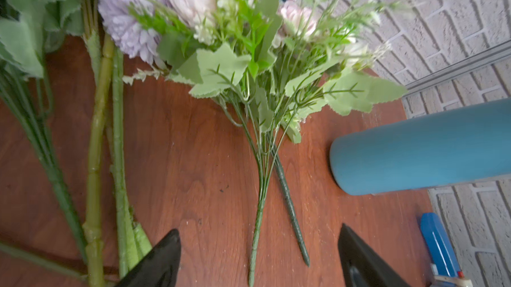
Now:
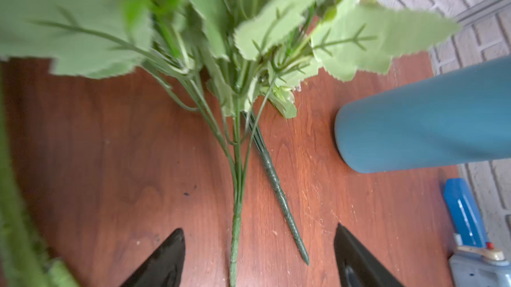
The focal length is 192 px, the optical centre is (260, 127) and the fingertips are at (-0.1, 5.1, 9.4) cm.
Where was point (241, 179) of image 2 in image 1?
[266, 182]
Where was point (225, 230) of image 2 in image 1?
[247, 224]
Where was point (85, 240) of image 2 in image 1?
[153, 213]
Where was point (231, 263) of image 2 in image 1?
[252, 251]
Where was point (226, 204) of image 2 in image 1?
[249, 203]
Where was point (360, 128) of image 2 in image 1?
[350, 156]
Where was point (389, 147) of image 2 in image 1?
[373, 171]
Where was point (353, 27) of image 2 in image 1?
[350, 83]
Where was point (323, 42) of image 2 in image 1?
[330, 90]
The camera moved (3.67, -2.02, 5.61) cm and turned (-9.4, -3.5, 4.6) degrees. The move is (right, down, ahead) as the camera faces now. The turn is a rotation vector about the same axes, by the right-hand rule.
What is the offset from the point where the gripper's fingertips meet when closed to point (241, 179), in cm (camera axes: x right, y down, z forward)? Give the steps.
Match in image 1: (266, 182)
Lens distortion: small
Without the rotation = (266, 182) rotated by (9.4, 3.5, -4.6) degrees = (280, 148)
Shift in x = 280 - 241 = 39 px
Pixels from centre = 280 - 260 = 20 px
Depth = (focal length * move right - pixels from centre * move ahead) / shift = (192 * 3.67 - 20 * 5.61) / 39 = (704.64 - 112.2) / 39 = 592.44 / 39 = 15.2 cm
Right of the camera ≈ -1.5 cm
Down from the camera ≈ 3.9 cm
From the fingertips = (right, down, depth) - fingertips = (-1.5, 3.9, 15.2) - (-0.1, 5.1, 9.4) = (-1.4, -1.2, 5.8) cm
Would closing now pinch that exact spot? no
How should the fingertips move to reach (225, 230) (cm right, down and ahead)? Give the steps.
Match in image 1: (247, 224)
Lens distortion: small
Without the rotation = (247, 224) rotated by (9.4, 3.5, -4.6) degrees = (265, 187)
Shift in y = 187 - 230 = -43 px
Pixels from centre = 187 - 127 = 60 px
Depth = (focal length * move down - pixels from centre * move ahead) / shift = (192 * (-2.02) - 60 * 5.61) / (-43) = (-387.84 - 336.6) / (-43) = -724.44 / (-43) = 16.8 cm
Right of the camera ≈ -3.1 cm
Down from the camera ≈ 8.4 cm
From the fingertips = (right, down, depth) - fingertips = (-3.1, 8.4, 16.8) - (-0.1, 5.1, 9.4) = (-3.0, 3.3, 7.4) cm
Would closing now pinch that exact spot? no
